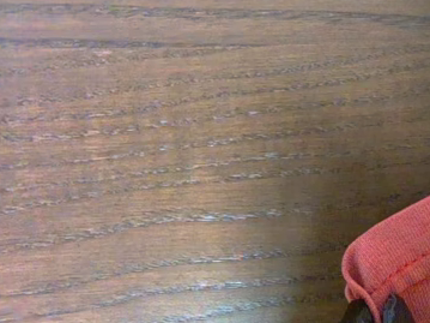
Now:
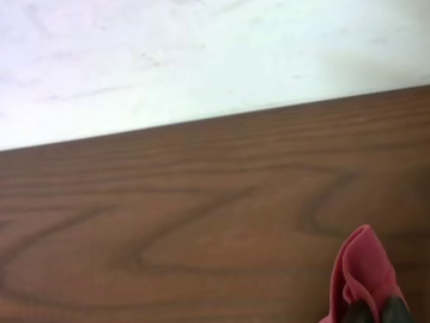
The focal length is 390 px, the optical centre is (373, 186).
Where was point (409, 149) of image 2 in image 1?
out of view
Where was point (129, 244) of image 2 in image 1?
out of view
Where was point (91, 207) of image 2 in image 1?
out of view
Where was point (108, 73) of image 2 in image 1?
out of view
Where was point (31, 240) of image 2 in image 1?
out of view
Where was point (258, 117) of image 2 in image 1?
out of view
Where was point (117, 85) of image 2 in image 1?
out of view
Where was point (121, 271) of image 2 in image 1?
out of view
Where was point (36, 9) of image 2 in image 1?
out of view
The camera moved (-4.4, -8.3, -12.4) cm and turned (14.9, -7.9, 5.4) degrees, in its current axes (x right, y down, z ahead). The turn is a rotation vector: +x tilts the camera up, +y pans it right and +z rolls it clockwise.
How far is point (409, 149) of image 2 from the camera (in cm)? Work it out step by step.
In image 1: out of view, so can't triangulate
Estimated depth ≈ 28.0 cm
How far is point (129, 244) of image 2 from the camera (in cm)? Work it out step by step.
In image 1: out of view, so can't triangulate
Estimated depth ≈ 28.3 cm
